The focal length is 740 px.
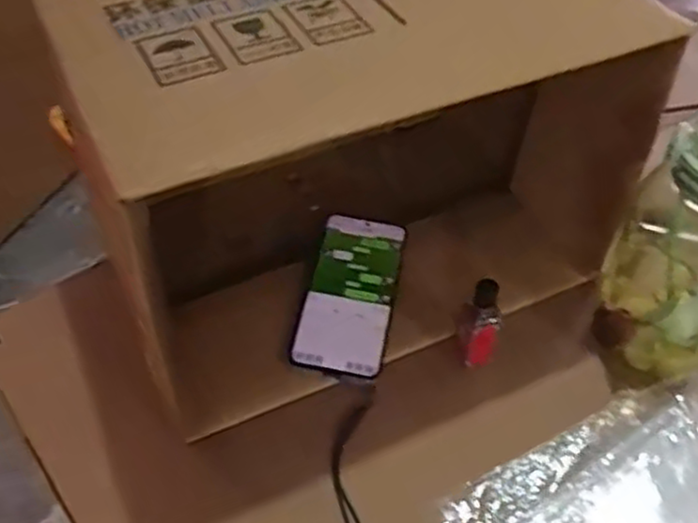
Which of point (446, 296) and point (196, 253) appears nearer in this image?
point (446, 296)

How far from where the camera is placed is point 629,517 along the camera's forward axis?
1.614 ft

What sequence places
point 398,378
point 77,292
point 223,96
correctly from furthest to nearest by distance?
point 77,292, point 398,378, point 223,96

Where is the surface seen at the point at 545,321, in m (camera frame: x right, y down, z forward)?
(0.171, 0.053, 0.640)

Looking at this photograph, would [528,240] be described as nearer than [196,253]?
Yes

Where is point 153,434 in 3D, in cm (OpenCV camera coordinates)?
(-15.1, 13.4, 56.6)

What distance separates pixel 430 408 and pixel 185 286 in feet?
0.89

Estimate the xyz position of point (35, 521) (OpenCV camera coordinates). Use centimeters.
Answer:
(-53.0, 44.0, 122.5)

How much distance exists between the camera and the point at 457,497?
0.52 m

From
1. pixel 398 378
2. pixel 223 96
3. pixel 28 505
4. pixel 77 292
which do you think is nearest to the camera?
pixel 223 96

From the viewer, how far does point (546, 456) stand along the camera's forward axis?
1.735ft

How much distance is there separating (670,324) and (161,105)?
0.40 metres

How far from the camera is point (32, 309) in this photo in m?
0.66

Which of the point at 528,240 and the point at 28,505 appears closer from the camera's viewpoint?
the point at 528,240

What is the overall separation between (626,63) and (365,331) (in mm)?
276

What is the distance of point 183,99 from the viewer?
489 mm

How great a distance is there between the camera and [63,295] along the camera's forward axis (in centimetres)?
66.8

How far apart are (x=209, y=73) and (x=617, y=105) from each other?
29.1 cm

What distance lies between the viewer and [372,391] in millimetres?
585

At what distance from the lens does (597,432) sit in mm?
540

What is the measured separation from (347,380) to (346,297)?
75 millimetres

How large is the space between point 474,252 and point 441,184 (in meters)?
0.12

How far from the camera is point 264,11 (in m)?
0.53
